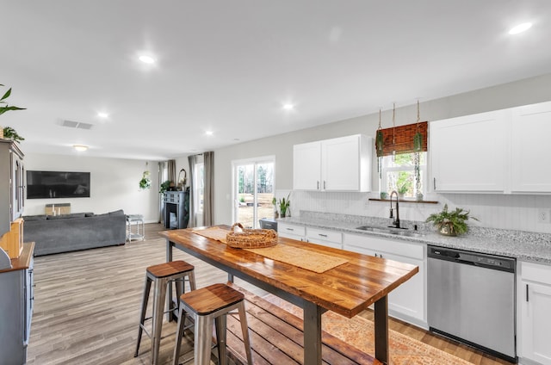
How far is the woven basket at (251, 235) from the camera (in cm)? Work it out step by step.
Opposite edges: (227, 233), (276, 243)
Real size ~ 38.8 cm
Apparent size = sqrt((276 - 227)**2 + (243 - 233)**2) = 50 px
Focal length ~ 260 px
Distance from the camera = focal length * real size / apparent size = 260 * 38.8 / 50 = 201.8 cm
